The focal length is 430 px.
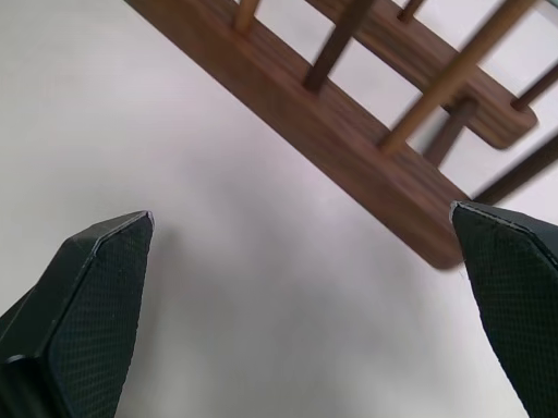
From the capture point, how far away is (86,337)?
0.065 m

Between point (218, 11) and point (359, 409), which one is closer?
point (359, 409)

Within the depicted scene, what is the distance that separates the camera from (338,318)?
0.442ft

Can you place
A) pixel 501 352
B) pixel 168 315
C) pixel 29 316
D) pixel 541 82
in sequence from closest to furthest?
1. pixel 29 316
2. pixel 501 352
3. pixel 168 315
4. pixel 541 82

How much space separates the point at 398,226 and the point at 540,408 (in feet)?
0.304

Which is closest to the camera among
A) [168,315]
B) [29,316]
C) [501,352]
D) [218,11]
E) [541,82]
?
[29,316]

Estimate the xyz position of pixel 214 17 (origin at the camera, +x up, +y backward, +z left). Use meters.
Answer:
(0.075, -0.165, 0.025)

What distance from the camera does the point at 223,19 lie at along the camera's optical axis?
16.7 centimetres

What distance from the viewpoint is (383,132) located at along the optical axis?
16.7cm

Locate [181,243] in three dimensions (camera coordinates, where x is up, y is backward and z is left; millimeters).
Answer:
(-10, -127, 29)

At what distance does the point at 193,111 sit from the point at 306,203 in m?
0.055

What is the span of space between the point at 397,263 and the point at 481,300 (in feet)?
0.222

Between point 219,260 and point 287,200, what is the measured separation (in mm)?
38

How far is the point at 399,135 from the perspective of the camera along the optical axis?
0.507 feet

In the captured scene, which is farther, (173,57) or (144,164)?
(173,57)

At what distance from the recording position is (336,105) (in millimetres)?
165

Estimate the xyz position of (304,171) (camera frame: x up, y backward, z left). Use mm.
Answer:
(15, -167, -10)

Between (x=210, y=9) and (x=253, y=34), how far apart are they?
19 mm

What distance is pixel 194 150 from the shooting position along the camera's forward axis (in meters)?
0.150

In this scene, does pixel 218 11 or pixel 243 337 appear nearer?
pixel 243 337

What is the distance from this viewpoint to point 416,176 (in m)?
0.160

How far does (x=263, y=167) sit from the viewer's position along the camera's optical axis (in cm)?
15.9

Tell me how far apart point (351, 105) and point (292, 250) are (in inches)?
2.55
